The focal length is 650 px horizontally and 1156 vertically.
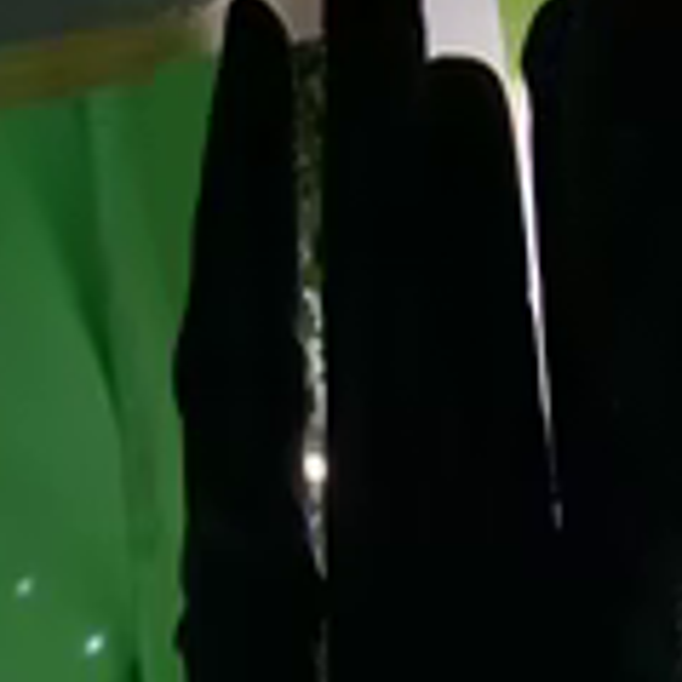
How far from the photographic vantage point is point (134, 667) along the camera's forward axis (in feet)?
4.348

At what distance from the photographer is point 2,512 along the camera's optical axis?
115.5 centimetres

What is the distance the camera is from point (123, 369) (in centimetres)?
131.7

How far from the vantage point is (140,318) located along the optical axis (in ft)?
4.338

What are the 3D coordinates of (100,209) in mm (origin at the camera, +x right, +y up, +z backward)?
(-440, 137, -1289)

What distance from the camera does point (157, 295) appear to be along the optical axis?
1320 mm

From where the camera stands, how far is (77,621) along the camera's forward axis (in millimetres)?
1245

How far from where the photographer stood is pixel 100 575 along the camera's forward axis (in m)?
1.277

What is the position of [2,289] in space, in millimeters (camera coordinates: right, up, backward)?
(-550, 46, -1160)

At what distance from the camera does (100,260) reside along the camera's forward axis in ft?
4.225

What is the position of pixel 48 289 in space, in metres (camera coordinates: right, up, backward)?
(-0.502, 0.049, -1.216)

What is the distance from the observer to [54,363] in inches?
48.16
